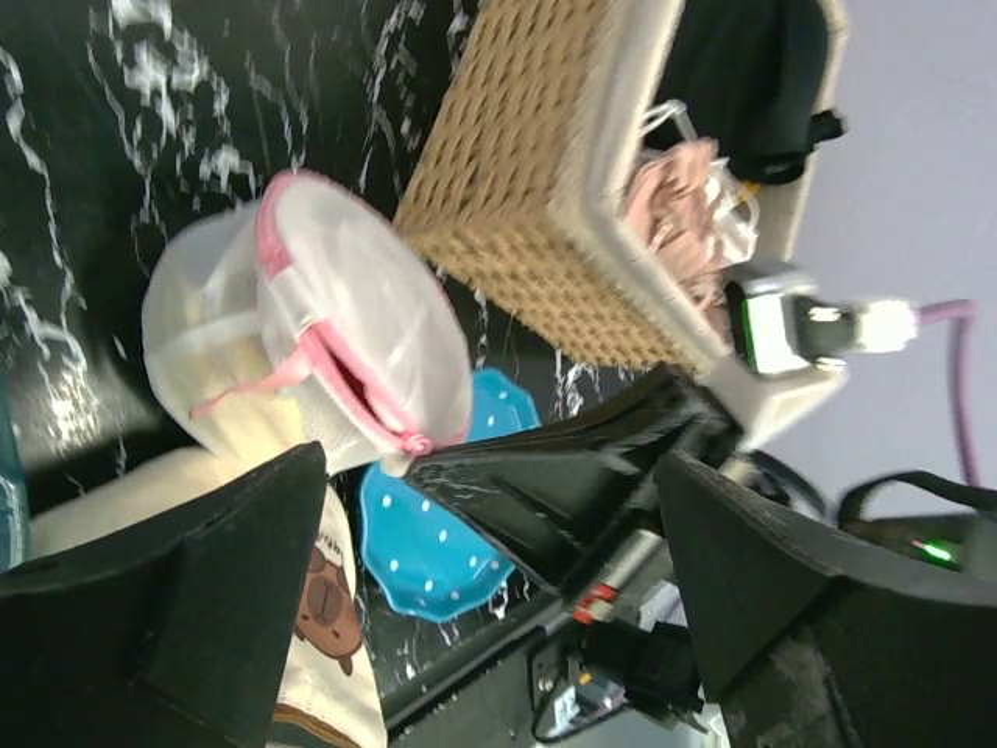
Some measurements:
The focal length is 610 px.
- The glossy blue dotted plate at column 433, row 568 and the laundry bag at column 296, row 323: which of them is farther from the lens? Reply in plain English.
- For the glossy blue dotted plate at column 433, row 568 versus the laundry bag at column 296, row 323, the deeper object is the glossy blue dotted plate.
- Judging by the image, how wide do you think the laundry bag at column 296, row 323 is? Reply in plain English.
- The physical width of the laundry bag at column 296, row 323 comes out to 5.6 inches.
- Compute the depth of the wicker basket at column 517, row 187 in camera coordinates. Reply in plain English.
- The wicker basket at column 517, row 187 appears at a camera distance of 14.2 inches.
